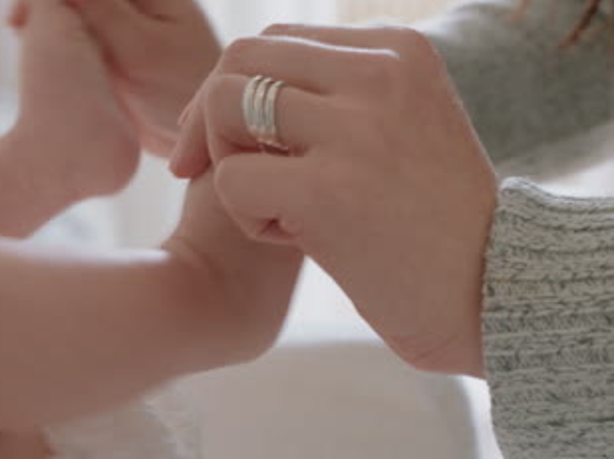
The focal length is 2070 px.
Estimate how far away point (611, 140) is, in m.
0.842
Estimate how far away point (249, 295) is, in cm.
63.8
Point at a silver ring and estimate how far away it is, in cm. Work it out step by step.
Pixel: (263, 110)
Opposite edges: (259, 76), (269, 148)
Apparent span = √((269 − 259)² + (148 − 76)²) = 73 px
Real span ≈ 2.0 cm
Distance from the camera = focal length × real span / apparent span = 2070 × 2.0 / 73 = 56.7 cm
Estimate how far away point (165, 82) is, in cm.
75.9
